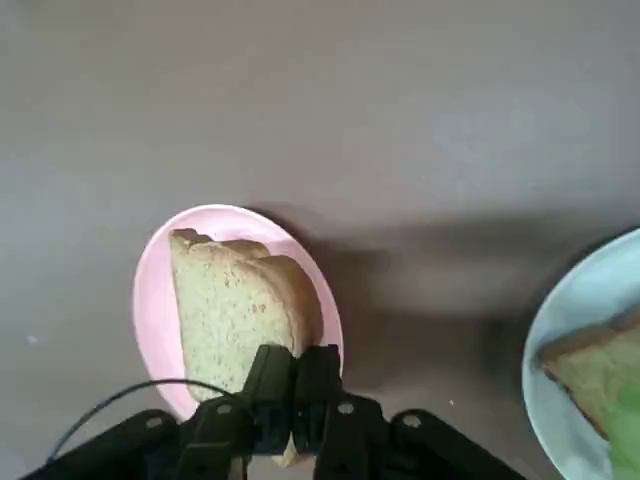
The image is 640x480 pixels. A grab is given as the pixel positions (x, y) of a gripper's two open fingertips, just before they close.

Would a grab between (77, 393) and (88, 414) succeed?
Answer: No

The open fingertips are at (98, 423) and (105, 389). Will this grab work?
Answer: No

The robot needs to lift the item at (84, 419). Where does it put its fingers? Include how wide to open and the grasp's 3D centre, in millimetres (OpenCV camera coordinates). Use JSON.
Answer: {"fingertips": [[94, 397], [106, 419]], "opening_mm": 27, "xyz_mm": [-243, 179, 418]}

